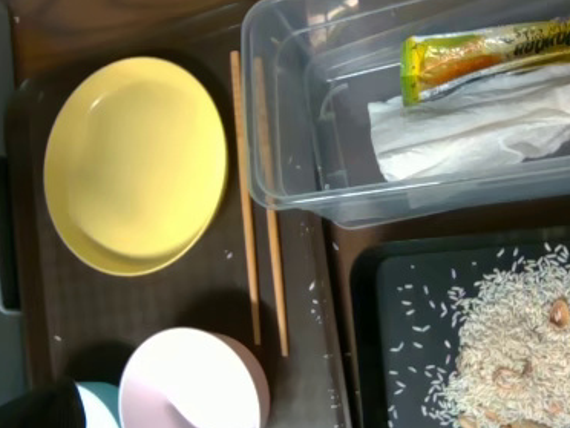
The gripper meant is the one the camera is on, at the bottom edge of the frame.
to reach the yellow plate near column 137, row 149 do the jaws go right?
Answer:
no
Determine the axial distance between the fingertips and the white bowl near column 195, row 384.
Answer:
23.3 cm
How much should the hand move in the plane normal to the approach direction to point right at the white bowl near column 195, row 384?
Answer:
left by 10.0 cm, then down by 19.0 cm
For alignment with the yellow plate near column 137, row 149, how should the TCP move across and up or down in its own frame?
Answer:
left by 16.6 cm, then down by 3.7 cm
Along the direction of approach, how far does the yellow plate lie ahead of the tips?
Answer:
36.1 cm
